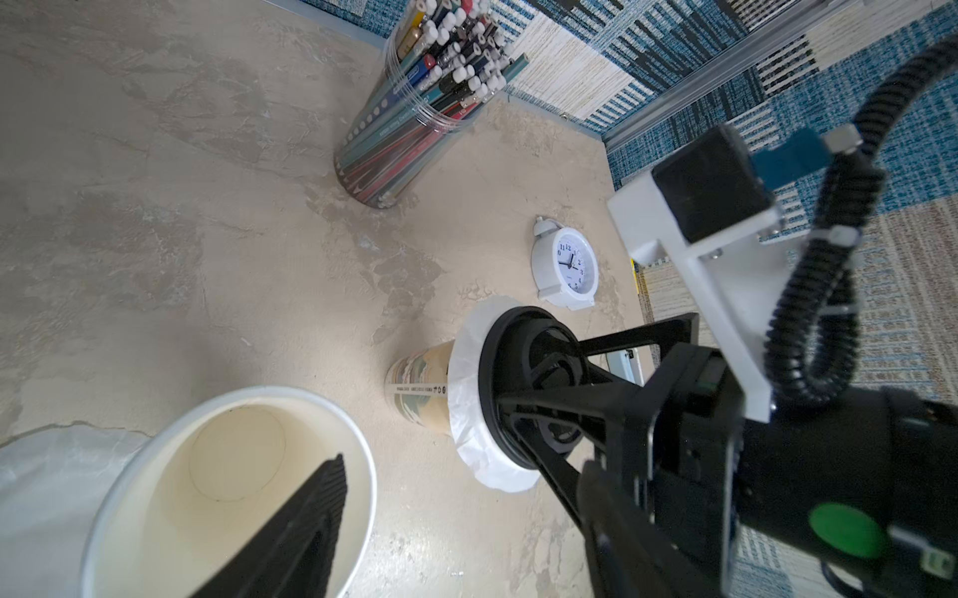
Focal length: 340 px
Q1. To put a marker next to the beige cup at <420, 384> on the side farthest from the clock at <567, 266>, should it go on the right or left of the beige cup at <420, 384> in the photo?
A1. left

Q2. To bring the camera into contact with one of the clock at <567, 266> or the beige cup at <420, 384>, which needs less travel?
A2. the beige cup

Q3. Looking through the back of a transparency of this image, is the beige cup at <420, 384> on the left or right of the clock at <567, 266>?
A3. right

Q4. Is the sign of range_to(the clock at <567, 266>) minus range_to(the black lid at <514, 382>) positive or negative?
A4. positive

